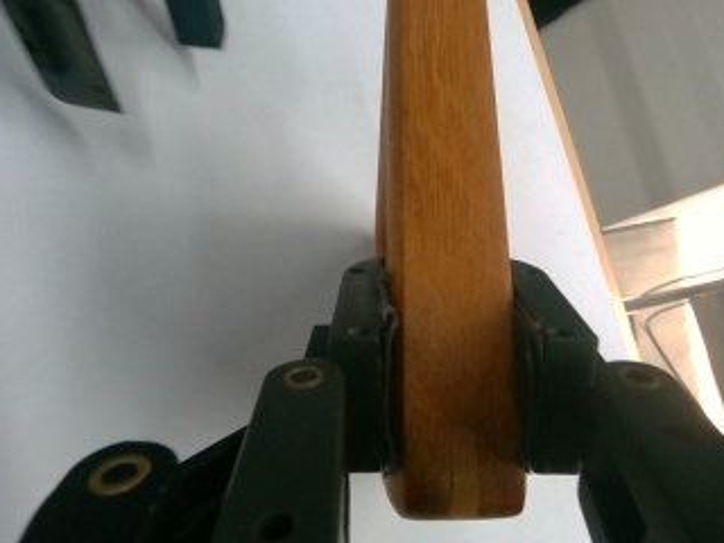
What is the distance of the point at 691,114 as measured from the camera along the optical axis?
145.3 centimetres

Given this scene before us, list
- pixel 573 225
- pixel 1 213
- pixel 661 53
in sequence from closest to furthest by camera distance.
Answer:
pixel 1 213
pixel 573 225
pixel 661 53

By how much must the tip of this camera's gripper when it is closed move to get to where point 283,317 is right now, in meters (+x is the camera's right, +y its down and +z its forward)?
(-0.053, 0.015, 0.117)

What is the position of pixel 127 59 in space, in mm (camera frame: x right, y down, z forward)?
(-99, -90, 217)

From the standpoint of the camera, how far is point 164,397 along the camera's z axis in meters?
0.191

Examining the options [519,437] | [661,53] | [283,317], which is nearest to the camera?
[519,437]

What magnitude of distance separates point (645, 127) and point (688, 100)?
0.147 m

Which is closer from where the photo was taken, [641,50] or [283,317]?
[283,317]

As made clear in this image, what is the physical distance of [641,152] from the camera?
5.215ft

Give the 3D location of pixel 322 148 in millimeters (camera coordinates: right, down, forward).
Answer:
(-21, -67, 268)

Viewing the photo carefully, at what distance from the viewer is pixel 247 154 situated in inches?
9.42

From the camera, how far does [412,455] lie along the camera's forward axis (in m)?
0.080

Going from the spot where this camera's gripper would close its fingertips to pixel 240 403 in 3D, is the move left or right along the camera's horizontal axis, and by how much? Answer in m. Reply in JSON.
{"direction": "left", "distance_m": 0.067}

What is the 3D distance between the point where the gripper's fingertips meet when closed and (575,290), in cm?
31.5

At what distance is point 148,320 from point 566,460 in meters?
0.165

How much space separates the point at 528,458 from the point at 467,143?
0.193 ft

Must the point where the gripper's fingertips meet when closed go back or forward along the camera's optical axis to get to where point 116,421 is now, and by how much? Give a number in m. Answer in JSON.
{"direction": "forward", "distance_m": 0.069}

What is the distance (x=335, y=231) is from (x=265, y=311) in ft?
0.195

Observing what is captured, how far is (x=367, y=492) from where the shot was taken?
22.5 cm

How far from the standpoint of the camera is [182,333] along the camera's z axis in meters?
0.201

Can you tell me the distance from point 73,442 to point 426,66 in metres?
0.164

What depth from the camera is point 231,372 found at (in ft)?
0.683

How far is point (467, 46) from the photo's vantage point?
106 millimetres

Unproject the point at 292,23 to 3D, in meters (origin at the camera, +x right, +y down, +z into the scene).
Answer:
(-0.038, -0.139, 0.278)

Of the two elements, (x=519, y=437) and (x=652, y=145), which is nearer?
(x=519, y=437)

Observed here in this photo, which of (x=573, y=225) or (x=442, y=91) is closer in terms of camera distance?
(x=442, y=91)

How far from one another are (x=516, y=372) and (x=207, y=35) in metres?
0.202
